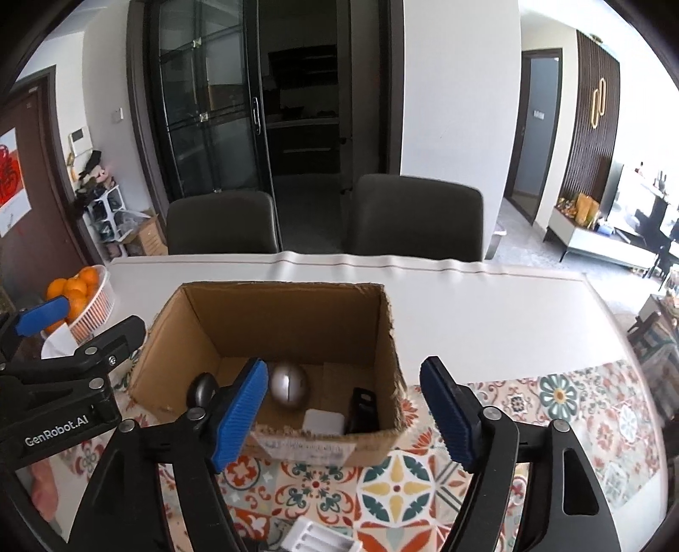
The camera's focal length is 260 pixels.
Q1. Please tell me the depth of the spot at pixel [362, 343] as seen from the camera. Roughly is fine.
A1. 31 centimeters.

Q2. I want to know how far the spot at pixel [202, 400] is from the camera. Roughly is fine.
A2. 26 centimeters.

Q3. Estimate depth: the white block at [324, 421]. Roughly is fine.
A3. 26 centimeters.

